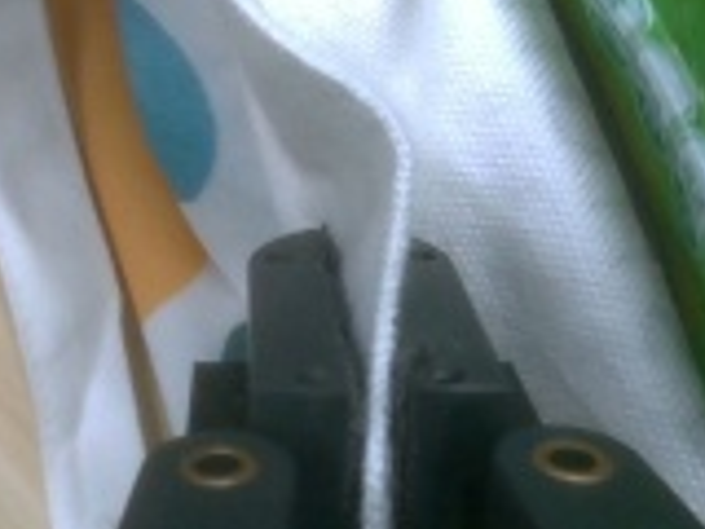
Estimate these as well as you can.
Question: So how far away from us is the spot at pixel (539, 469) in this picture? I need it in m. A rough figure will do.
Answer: 0.07

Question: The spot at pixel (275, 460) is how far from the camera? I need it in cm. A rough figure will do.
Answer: 7

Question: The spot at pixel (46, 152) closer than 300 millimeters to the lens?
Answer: Yes

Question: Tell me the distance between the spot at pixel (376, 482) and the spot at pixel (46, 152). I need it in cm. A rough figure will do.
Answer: 15

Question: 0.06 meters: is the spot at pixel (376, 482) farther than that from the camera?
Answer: Yes

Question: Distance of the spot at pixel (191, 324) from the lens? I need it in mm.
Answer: 190

